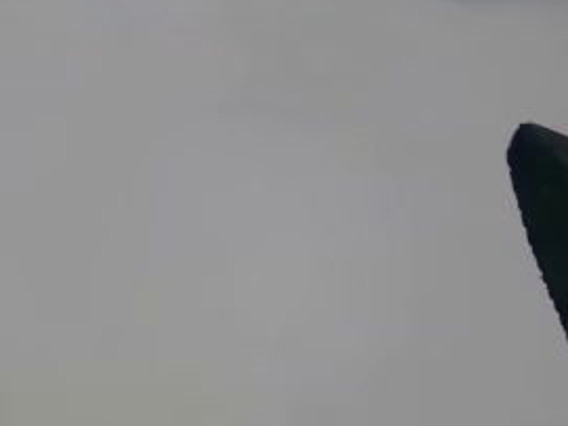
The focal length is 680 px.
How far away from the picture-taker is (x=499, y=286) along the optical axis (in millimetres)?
298

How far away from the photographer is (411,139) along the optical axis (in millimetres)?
354

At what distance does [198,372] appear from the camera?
0.245 m

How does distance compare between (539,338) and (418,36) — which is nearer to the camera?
(539,338)

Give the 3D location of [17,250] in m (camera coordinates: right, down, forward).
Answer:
(-0.107, 0.015, 0.264)

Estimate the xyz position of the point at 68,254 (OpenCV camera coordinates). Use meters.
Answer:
(-0.087, 0.017, 0.267)

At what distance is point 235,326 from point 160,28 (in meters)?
0.203

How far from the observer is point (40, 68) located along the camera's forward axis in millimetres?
345

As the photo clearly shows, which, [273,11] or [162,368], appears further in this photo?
[273,11]

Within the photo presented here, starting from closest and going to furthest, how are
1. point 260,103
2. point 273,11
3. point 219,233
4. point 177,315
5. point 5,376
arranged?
point 5,376 < point 177,315 < point 219,233 < point 260,103 < point 273,11

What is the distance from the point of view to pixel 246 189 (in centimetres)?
31.0

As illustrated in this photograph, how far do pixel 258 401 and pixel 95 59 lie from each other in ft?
0.686

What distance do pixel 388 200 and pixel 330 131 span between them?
51mm

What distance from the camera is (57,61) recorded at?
0.350m

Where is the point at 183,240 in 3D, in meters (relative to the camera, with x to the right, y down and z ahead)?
(-0.043, 0.011, 0.283)

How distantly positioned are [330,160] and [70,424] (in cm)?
17.3

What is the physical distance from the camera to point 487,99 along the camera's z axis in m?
0.389

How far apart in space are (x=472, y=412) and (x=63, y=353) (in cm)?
14.7

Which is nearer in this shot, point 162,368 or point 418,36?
point 162,368

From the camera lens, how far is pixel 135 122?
1.074ft

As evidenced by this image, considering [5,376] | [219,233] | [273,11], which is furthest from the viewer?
[273,11]

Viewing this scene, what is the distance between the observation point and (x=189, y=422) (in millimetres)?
231

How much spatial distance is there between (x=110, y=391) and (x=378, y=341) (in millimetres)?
102
